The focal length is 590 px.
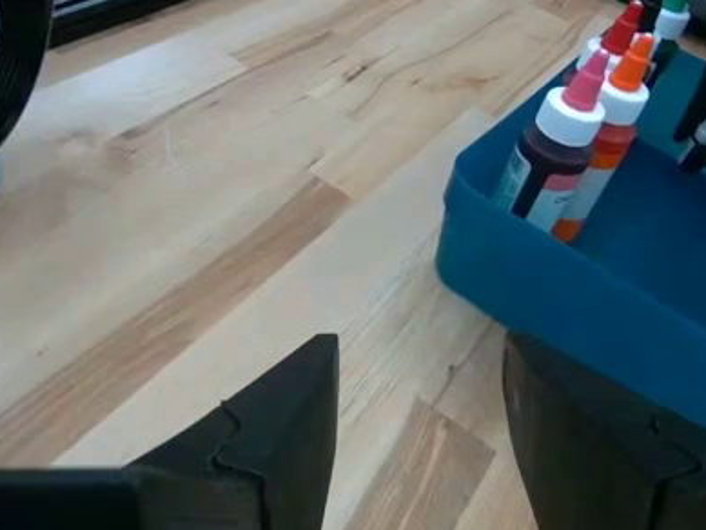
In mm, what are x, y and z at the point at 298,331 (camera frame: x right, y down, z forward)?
(-25, 30, 271)

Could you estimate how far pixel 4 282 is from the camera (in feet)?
0.867

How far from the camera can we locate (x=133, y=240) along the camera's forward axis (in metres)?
0.291

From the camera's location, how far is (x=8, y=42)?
0.855ft

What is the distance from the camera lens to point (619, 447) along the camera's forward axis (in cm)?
6.4

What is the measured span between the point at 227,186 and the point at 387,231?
0.300ft

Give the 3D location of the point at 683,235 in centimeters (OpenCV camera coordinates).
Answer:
(21.0, -1.9, 36.5)

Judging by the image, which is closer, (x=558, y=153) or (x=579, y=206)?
(x=558, y=153)

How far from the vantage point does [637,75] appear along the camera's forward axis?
0.265m

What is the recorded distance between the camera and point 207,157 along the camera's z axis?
34.0cm

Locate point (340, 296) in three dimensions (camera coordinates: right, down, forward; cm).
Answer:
(-0.6, 1.5, 28.8)

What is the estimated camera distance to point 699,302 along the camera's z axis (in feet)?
1.067

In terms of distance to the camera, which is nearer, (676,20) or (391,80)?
(676,20)

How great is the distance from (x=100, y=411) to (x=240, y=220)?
0.392ft

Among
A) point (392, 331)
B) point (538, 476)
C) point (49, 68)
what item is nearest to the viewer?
point (538, 476)

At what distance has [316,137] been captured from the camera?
0.370 meters

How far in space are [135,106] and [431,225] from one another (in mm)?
194

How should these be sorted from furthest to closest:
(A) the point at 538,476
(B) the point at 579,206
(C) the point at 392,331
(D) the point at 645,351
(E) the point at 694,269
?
(E) the point at 694,269 > (B) the point at 579,206 > (C) the point at 392,331 > (D) the point at 645,351 > (A) the point at 538,476

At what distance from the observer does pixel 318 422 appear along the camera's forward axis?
0.084m

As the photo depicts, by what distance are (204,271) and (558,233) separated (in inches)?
7.49

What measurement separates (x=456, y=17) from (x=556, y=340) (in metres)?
0.357
